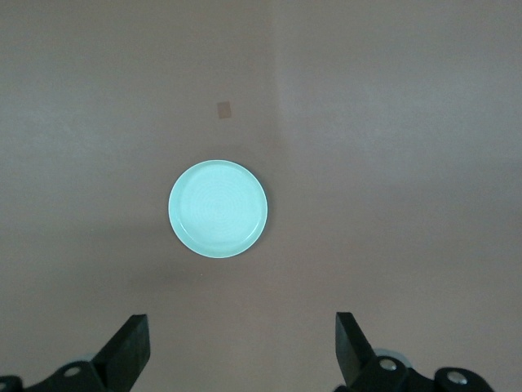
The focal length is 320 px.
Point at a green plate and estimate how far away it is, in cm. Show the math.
Pixel: (218, 207)
Endpoints: (169, 209), (267, 209)
Size in pixels = 267 − 169 = 98 px
True size ≈ 18.4 cm
Distance from the camera = focal length × true size / size in pixels = 320 × 18.4 / 98 = 60.1 cm
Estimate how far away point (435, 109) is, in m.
0.581
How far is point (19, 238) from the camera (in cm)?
61.0
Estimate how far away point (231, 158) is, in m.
0.594
